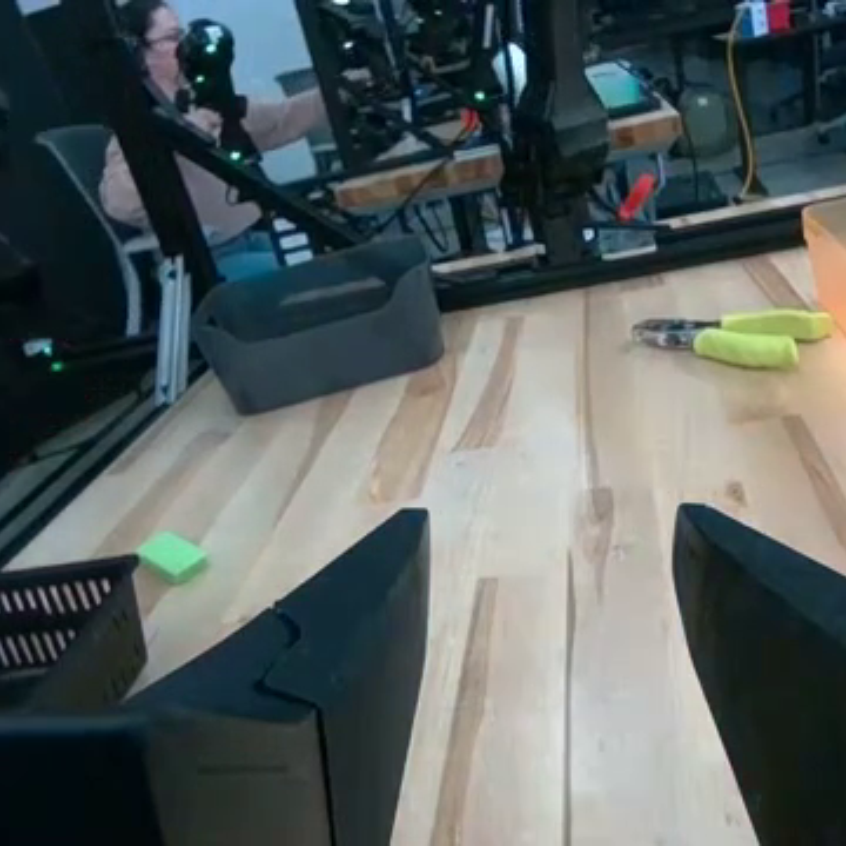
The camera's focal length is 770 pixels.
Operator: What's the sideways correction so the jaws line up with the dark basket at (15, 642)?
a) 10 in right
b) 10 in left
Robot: b
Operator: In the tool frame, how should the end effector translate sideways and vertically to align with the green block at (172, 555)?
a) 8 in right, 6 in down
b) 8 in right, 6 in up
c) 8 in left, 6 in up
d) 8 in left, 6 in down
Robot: d
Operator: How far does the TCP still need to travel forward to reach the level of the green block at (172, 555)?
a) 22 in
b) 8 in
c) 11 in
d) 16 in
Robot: c
